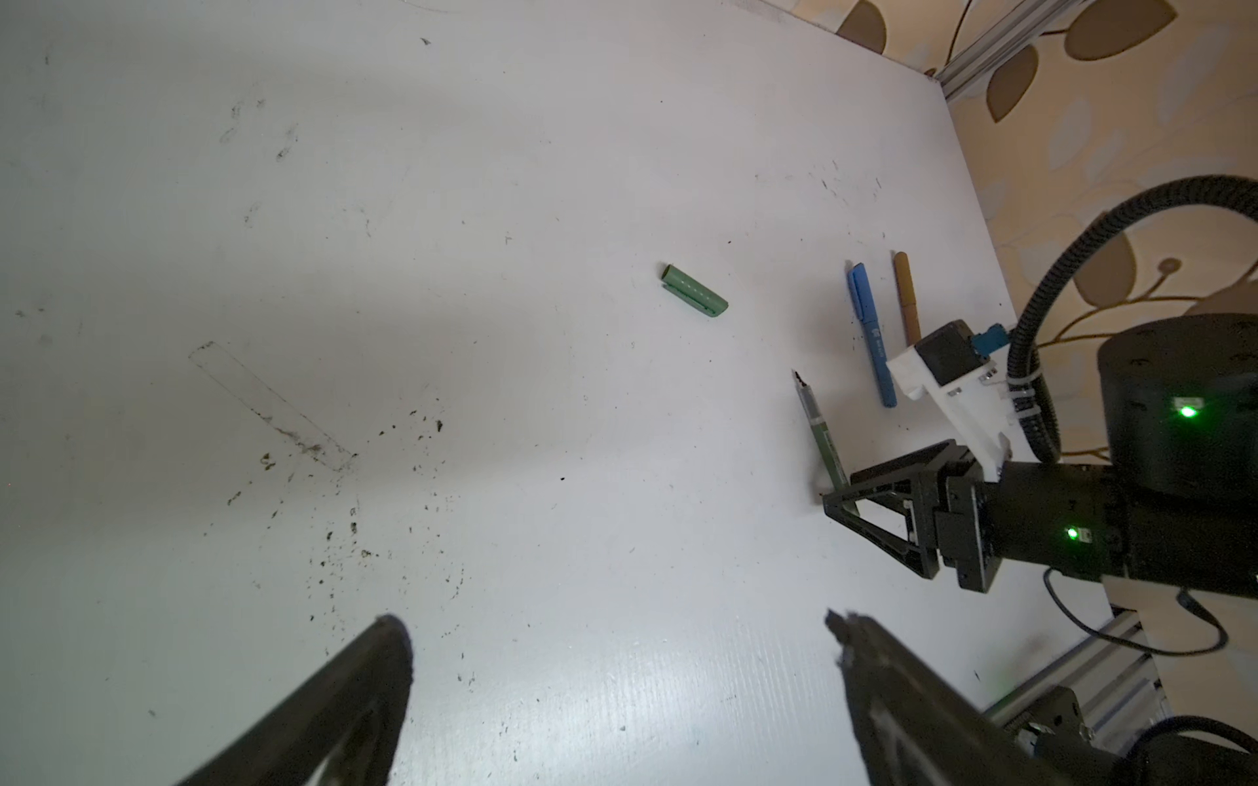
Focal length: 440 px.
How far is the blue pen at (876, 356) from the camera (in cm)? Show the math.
Real span: about 13.6 cm
Edge pixels: (853, 264), (889, 407)
Apparent span = sqrt((889 - 853)^2 + (407 - 264)^2) = 147 px
Depth = focal length * real span / apparent span = 440 * 13.6 / 147 = 40.7 cm
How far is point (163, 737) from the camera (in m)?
0.180
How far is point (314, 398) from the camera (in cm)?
22.8
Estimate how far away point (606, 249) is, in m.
0.328
